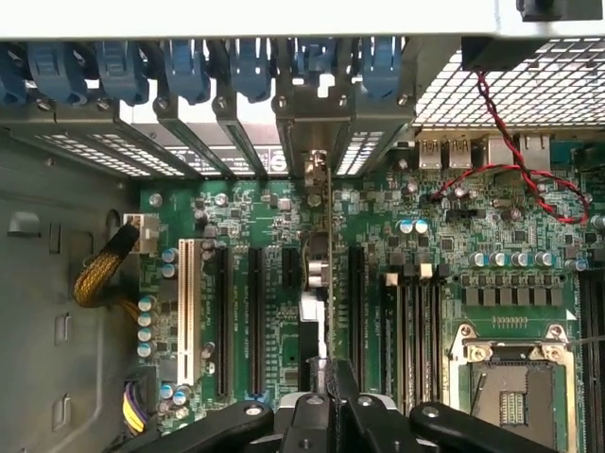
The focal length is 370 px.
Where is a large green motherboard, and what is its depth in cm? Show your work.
Position in the image: (475, 266)
Opposite edges: (140, 285), (580, 306)
Span in the image = sqrt((580 - 140)^2 + (306 - 285)^2) = 441 px
Actual span: about 27.6 cm
Distance from the camera = focal length * actual span / span in the image = 370 * 27.6 / 441 = 23.2 cm
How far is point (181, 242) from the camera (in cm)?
22.3
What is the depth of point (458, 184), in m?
0.232
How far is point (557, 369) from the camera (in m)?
0.226
